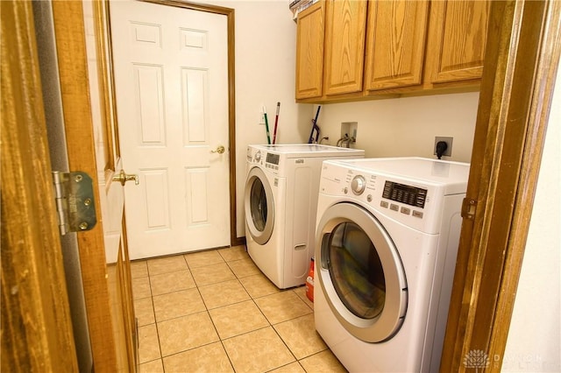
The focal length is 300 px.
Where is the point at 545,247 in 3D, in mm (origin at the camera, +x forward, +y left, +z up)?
(804, -718, -165)

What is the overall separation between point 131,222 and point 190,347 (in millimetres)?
1260

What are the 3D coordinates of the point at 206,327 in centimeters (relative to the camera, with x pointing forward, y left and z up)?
(172, 43, -81)

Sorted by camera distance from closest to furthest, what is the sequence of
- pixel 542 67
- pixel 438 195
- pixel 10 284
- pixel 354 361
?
1. pixel 10 284
2. pixel 542 67
3. pixel 438 195
4. pixel 354 361

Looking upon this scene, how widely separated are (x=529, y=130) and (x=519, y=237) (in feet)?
0.84

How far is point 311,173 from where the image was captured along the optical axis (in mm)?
1987

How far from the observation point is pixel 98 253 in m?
0.42

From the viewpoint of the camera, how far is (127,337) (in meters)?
0.83

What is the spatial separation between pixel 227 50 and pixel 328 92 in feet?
3.12

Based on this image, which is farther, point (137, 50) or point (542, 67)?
point (137, 50)

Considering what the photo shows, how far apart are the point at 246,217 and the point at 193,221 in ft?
1.72

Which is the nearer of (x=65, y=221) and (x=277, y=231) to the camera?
(x=65, y=221)

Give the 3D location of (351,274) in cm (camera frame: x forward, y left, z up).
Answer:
(138, -33, -41)

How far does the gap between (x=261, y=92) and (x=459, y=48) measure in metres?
1.67

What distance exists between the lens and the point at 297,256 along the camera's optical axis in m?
2.08

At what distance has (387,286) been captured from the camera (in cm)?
108

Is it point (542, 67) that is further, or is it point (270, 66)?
point (270, 66)

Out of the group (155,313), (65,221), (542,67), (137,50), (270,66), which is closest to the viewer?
(65,221)

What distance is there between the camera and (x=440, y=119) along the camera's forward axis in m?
1.72

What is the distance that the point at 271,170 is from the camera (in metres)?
2.02

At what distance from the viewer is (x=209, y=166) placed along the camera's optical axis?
260 centimetres

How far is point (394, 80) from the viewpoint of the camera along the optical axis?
64.5 inches

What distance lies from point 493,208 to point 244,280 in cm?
184
